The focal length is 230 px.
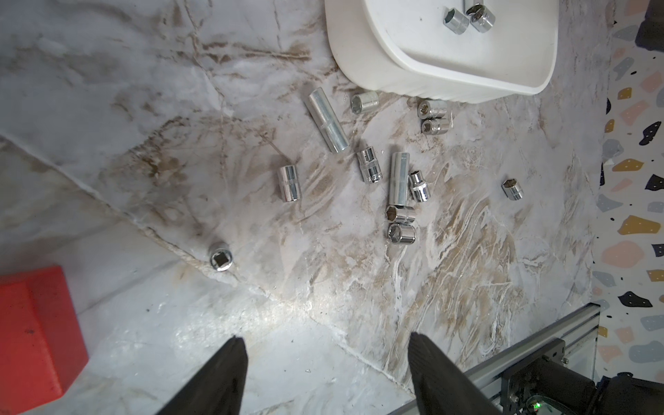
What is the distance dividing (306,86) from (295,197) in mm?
86

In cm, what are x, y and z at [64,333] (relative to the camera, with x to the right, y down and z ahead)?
(-13.9, 5.8, 12.2)

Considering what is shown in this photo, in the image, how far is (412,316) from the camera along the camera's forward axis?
260mm

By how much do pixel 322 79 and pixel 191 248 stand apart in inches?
6.24

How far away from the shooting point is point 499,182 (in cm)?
31.9

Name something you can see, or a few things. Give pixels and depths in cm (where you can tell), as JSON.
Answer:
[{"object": "red block", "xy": [35, 334]}, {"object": "short socket", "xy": [221, 255], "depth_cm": 14.7}]

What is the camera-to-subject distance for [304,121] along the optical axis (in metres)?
0.189

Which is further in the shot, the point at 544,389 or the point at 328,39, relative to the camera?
the point at 544,389

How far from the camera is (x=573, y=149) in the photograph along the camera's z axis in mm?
415

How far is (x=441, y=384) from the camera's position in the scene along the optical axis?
0.069m

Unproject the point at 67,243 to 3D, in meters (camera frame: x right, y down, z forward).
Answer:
(-0.147, 0.014, 0.132)

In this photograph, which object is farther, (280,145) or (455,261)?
(455,261)

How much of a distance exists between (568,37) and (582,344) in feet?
1.833

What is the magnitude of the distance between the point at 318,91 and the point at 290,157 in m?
0.051

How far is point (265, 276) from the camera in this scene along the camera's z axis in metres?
0.183

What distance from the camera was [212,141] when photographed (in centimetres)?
16.1

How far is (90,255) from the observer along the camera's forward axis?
0.136 metres

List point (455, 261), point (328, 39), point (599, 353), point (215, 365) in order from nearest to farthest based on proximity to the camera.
point (215, 365)
point (328, 39)
point (455, 261)
point (599, 353)
